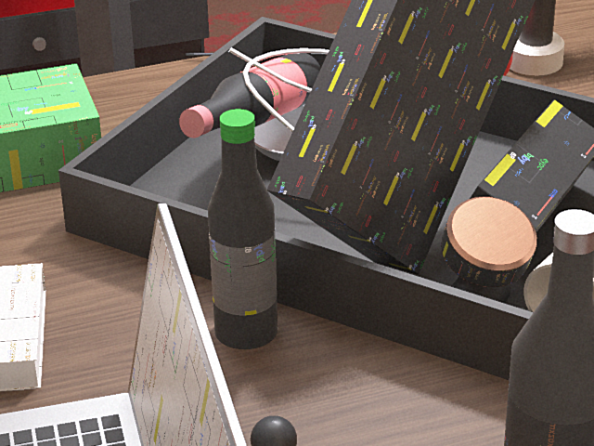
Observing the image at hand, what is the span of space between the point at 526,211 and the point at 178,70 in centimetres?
58.3

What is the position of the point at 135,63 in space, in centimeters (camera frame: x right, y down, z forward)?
(-35.4, -35.0, 336.6)

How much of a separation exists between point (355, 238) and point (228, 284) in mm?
139

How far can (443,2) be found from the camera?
1452mm

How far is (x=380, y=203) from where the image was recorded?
1.439 metres

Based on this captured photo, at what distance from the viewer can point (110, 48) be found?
8.768 feet

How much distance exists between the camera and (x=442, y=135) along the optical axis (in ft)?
4.865

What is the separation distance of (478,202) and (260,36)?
49.4 cm

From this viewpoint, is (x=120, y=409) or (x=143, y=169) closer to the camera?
(x=120, y=409)

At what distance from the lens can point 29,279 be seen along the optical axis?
146.9cm

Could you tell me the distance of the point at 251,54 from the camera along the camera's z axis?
182.1cm

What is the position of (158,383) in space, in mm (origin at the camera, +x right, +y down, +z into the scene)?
(-113, 130, 1241)

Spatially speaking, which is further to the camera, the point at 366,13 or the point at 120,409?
the point at 366,13

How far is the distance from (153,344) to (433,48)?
411 mm

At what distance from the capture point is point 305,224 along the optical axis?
62.78 inches

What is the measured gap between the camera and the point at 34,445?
4.275 feet

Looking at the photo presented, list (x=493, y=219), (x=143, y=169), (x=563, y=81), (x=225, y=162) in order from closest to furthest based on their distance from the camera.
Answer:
(x=225, y=162) → (x=493, y=219) → (x=143, y=169) → (x=563, y=81)
